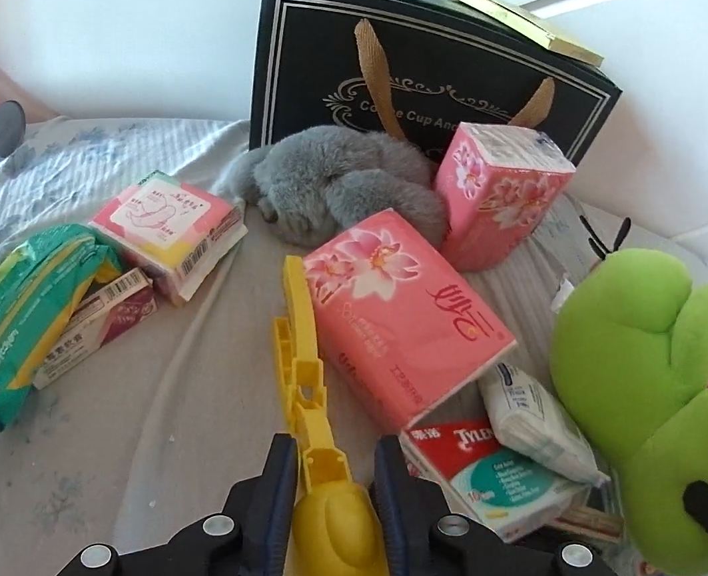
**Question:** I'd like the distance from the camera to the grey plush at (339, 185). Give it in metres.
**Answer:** Around 0.270 m.

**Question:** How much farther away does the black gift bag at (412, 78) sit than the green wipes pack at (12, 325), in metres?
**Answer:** Around 0.101 m.

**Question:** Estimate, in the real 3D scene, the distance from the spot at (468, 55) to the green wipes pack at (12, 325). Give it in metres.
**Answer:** Around 0.335 m.

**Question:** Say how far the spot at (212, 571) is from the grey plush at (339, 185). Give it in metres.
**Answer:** Around 0.244 m.

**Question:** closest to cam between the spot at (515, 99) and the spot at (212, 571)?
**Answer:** The spot at (212, 571).

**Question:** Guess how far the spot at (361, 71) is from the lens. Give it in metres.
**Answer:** Around 0.253 m.

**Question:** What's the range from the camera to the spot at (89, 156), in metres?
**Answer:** Around 0.339 m.

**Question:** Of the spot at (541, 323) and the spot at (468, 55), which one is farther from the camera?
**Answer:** The spot at (541, 323).

